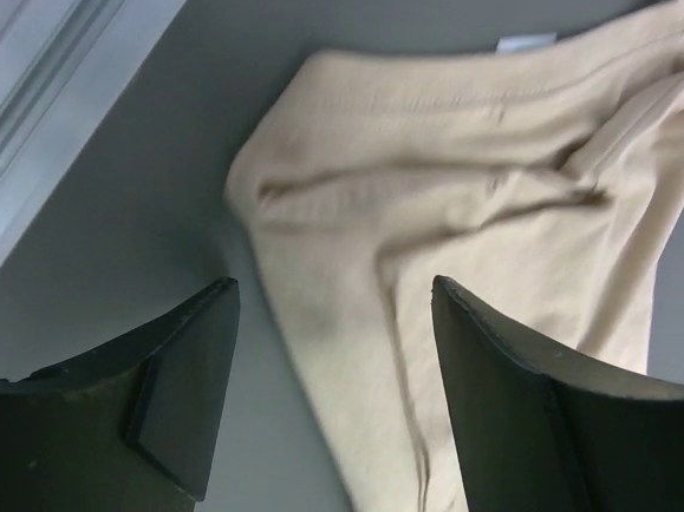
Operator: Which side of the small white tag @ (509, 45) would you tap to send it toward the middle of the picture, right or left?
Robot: right
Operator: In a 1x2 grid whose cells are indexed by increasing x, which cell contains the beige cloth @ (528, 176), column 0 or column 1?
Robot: column 1
